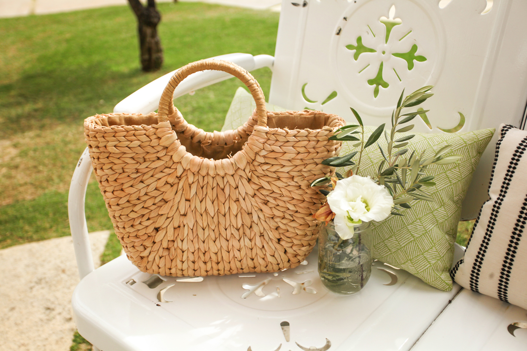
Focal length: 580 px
Edge to edge, the glass jar vase spans 8.4 cm.
From the image, the width of the straw beach bag is estimated at 33.1 cm.
Physically, the green patterned pillow at (424, 218) is about 41.9 cm in length.
In the real scene, the green patterned pillow at (424, 218) and the round bag handle at (214, 65) are separated by 41.2 cm, point to point.
For the round bag handle at (214, 65), the width is 14.2 cm.
